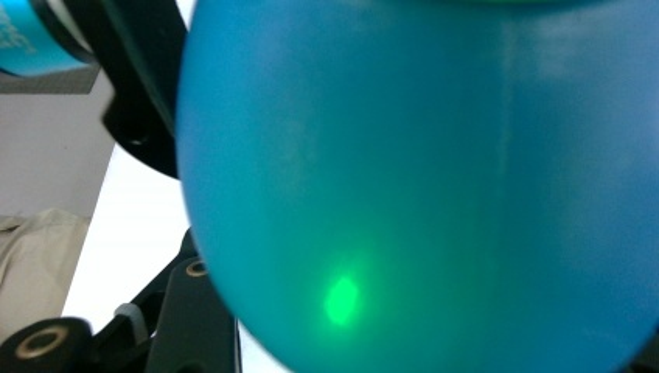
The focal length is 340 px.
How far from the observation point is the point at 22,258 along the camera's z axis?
35.2 centimetres

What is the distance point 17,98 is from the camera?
1.29m

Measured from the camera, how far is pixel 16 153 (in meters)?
1.14

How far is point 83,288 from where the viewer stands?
22.8 centimetres

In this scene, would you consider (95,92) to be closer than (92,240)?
No

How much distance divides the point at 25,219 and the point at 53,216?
0.03 metres

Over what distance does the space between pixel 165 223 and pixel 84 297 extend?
68 mm

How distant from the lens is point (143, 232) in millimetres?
249

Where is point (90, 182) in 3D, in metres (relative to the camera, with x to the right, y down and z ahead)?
(-0.762, -0.011, 1.073)

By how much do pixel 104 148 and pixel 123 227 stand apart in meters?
1.11

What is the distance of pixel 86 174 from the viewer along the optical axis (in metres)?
1.09

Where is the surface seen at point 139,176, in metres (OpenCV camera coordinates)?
(-0.155, -0.008, 0.274)

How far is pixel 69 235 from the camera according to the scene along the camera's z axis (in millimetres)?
371

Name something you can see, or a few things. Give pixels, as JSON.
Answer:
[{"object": "bottle", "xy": [420, 177]}]

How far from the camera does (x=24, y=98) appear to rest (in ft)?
4.25

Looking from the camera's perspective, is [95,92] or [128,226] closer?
[128,226]

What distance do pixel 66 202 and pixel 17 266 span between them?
84.0 centimetres
